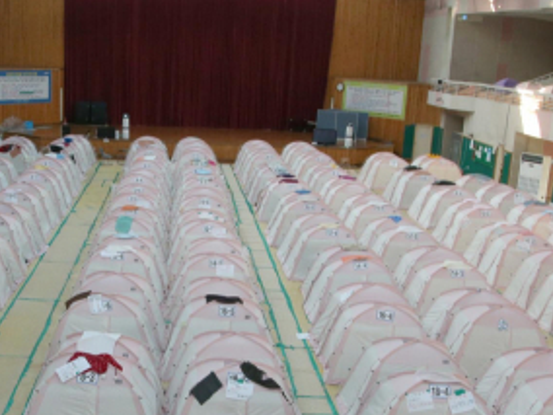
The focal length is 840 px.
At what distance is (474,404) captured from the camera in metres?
9.50

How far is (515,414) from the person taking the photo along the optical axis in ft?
35.3

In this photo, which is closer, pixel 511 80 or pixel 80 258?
pixel 80 258

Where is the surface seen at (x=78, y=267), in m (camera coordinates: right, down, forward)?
(-4.27, 1.29, 17.84)

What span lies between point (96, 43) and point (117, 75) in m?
1.70

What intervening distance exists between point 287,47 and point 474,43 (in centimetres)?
796

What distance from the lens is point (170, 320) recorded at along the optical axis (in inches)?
529

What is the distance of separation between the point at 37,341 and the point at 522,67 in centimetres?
2895

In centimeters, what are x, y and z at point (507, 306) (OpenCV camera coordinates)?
(341, 152, 1325)

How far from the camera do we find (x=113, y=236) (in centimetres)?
1617

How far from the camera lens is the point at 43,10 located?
37.2 metres

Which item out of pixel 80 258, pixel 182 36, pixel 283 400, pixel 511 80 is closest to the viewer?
pixel 283 400

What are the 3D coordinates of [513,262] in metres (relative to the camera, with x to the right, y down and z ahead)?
(4.64, 1.13, 17.71)

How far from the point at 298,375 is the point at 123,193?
931 cm

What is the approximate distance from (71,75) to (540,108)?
20669mm

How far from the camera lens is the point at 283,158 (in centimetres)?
3094

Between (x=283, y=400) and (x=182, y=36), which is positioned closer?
(x=283, y=400)

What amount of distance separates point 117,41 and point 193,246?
24542 millimetres

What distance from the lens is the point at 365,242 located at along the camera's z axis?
19.5 m

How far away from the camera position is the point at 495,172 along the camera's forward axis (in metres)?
30.1

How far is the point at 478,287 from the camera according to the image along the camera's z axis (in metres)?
15.0

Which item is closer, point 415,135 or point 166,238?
point 166,238

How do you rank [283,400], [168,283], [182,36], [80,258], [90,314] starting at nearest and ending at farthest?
1. [283,400]
2. [90,314]
3. [168,283]
4. [80,258]
5. [182,36]
